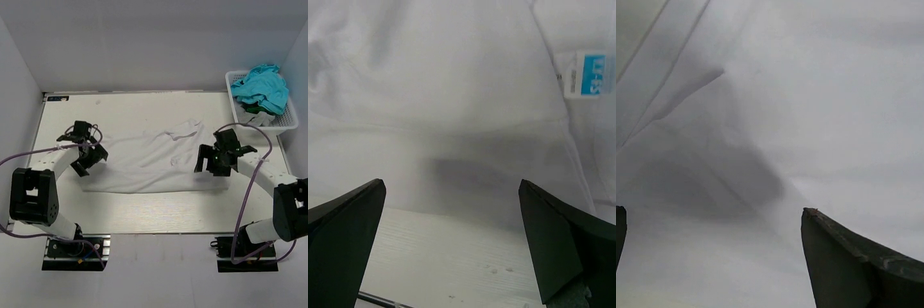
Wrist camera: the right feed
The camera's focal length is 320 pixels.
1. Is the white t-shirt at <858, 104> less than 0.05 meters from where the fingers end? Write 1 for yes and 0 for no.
0
